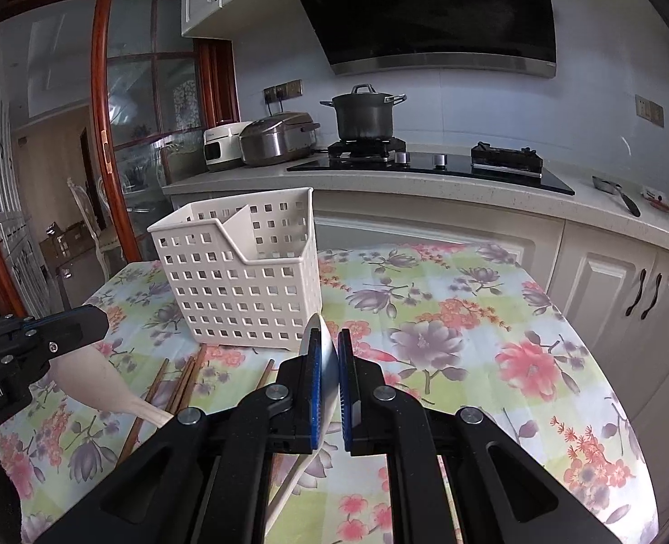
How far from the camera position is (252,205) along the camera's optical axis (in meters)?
0.281

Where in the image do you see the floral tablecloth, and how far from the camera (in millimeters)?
(462, 333), 277 millimeters

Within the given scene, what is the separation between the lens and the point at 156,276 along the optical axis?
462 millimetres

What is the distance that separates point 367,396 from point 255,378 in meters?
0.198

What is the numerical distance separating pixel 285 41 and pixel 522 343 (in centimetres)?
157.1

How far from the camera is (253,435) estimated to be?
61 mm

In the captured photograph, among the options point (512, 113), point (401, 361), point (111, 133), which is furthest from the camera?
point (111, 133)

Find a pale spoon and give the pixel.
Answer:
[95, 374]

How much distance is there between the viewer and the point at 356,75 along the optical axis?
1.011 meters

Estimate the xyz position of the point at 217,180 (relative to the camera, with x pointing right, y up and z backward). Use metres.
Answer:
(-0.419, 0.329, -0.908)

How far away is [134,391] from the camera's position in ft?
0.736

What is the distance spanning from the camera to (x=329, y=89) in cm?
110.6

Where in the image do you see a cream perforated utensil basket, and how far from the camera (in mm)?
(236,279), 236 mm

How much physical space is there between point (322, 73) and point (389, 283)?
1182 mm

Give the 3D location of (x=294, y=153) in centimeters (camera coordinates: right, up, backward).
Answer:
(-16.3, 48.5, -106.7)

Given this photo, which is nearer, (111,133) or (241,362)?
(241,362)

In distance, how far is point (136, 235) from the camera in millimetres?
1192

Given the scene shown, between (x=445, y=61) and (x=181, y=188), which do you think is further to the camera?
(x=181, y=188)

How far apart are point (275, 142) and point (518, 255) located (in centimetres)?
92.2

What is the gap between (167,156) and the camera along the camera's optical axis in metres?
1.249
